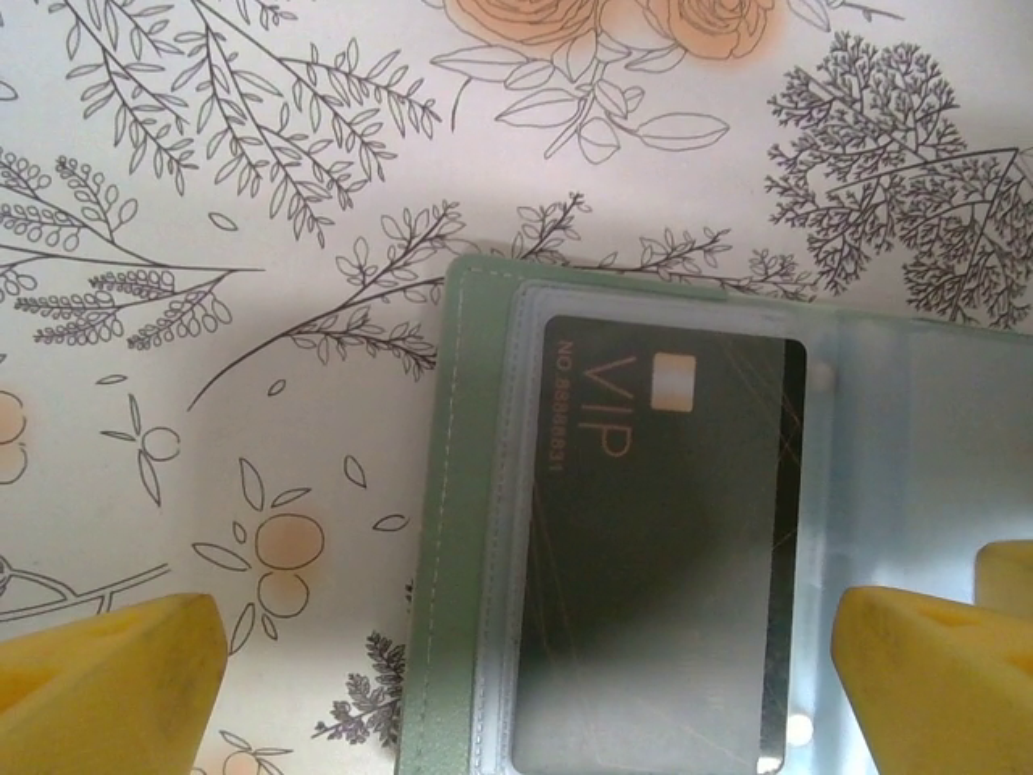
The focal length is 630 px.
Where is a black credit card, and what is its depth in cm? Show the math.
Location: (654, 669)
Edges: (529, 544), (793, 564)
Span in the image = √((793 − 529)² + (564 − 544)²) = 265 px
True span ≈ 5.4 cm
Distance from the camera = focal length × true span / span in the image = 630 × 5.4 / 265 = 12.8 cm
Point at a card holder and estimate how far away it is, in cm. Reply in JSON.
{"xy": [733, 709], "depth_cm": 12.3}
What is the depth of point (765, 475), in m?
0.124
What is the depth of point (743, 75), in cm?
13.7
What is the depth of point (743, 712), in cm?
12.3
